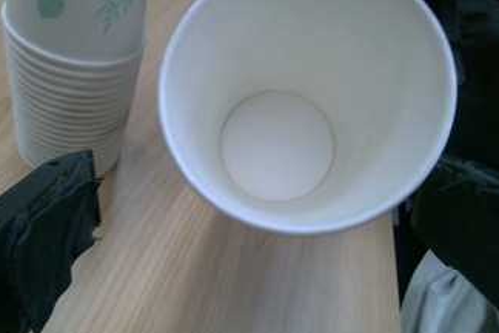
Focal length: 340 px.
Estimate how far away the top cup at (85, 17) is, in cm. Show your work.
True span ≈ 6.3 cm
Edge pixels: (8, 17), (144, 17)
Span in the image = 144 - 8 = 136 px
Depth = focal length * true span / span in the image = 340 * 6.3 / 136 = 15.8 cm
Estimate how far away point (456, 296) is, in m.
0.289
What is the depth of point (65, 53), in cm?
16.0
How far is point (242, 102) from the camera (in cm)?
14.9
